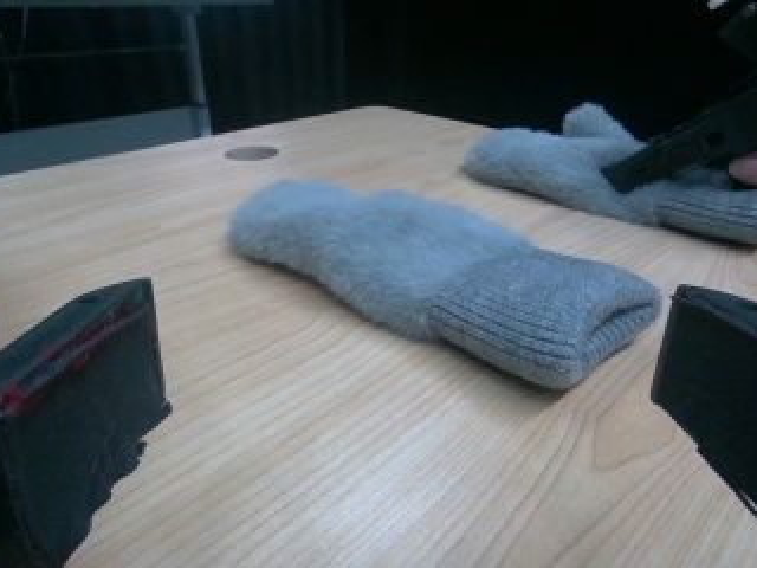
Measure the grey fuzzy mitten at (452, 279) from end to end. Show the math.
Real size ≈ 21.2 cm
Opposite edges: (245, 203), (627, 343)
Apparent size = √((627 - 245)² + (343 - 203)²) = 407 px
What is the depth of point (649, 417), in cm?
18.5
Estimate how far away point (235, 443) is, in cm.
17.4
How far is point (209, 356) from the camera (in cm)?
21.6
